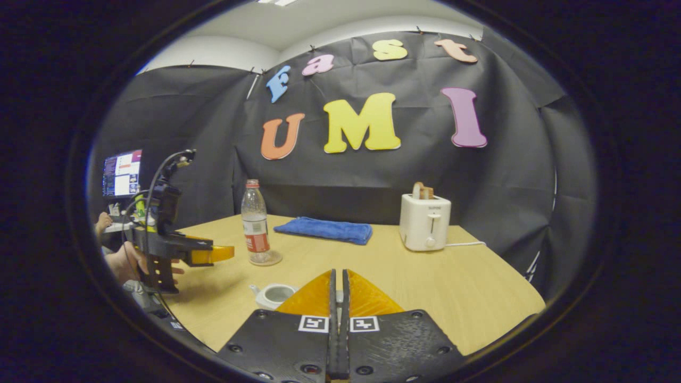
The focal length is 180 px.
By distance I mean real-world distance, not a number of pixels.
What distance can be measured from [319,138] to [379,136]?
0.970 feet

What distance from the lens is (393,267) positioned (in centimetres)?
36.0

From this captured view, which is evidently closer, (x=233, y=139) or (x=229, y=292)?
(x=229, y=292)

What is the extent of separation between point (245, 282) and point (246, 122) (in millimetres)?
1203

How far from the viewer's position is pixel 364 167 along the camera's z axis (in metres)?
0.702

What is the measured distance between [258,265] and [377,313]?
14.75 inches

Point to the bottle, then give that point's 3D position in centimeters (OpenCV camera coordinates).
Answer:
(255, 223), at (-20.0, 7.3, 35.3)

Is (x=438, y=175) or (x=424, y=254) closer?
(x=424, y=254)

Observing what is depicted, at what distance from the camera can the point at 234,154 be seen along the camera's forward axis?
100.9 centimetres

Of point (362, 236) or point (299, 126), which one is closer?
point (362, 236)

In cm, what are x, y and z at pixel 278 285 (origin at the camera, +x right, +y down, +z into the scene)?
(-9.2, 14.8, 20.2)

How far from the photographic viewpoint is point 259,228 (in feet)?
1.181

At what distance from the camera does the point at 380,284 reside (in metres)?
0.296

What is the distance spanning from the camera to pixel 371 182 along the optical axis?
0.692 metres

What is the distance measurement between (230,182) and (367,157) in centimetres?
95.2

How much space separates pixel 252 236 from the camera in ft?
1.152

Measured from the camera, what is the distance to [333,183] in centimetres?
76.3

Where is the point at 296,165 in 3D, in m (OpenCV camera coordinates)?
(-0.237, -0.177, 0.843)
